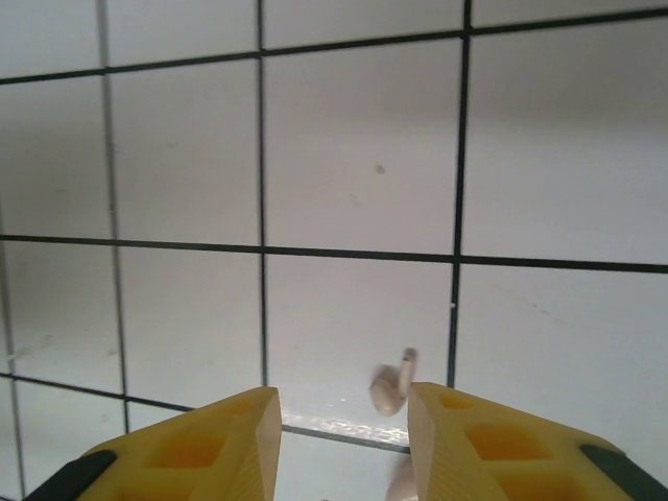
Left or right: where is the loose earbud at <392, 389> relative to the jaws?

right

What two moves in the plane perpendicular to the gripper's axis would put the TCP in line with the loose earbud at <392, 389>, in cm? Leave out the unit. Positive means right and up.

(2.8, -8.2)

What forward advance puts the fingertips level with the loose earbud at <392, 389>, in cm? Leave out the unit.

8.8

